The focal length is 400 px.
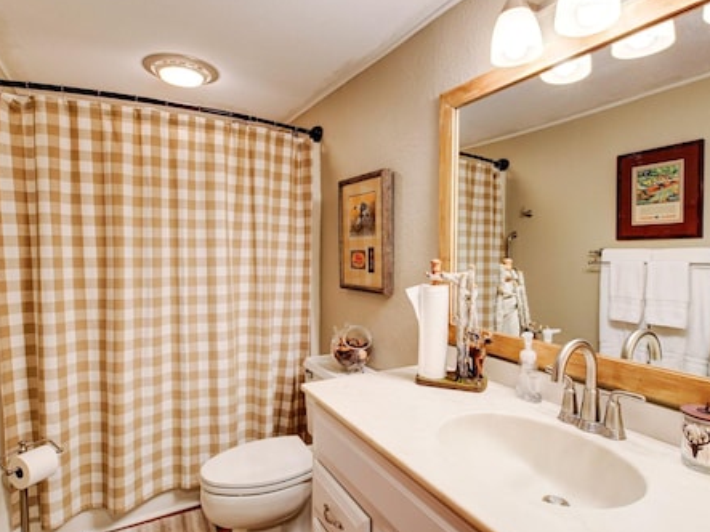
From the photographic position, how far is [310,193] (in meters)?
2.26

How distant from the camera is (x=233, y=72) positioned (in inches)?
77.7

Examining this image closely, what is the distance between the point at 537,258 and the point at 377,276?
75 centimetres

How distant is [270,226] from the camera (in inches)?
85.0

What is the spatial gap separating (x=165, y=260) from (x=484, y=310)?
4.85ft

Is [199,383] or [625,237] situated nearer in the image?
[625,237]

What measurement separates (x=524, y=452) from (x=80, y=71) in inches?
97.6

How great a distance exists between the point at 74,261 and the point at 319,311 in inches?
48.8

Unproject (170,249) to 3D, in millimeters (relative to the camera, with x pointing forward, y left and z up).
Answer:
(1934, 886, 80)

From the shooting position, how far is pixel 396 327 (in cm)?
173

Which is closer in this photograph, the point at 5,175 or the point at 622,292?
the point at 622,292

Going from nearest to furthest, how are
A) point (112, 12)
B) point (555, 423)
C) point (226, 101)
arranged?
point (555, 423)
point (112, 12)
point (226, 101)

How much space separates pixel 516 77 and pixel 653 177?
0.49 metres

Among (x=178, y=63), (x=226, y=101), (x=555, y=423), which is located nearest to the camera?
(x=555, y=423)

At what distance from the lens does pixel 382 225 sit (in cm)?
174

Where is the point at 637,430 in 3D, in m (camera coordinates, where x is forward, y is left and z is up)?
(0.92, -0.67, -0.39)

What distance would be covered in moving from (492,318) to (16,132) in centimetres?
203

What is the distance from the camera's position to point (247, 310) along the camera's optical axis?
2124 mm

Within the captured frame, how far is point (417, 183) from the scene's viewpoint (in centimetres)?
162

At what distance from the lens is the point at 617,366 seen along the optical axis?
97 centimetres

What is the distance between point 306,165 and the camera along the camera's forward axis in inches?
89.0

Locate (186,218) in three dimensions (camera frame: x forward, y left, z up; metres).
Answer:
(1.95, 0.82, 0.23)

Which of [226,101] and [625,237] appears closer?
[625,237]
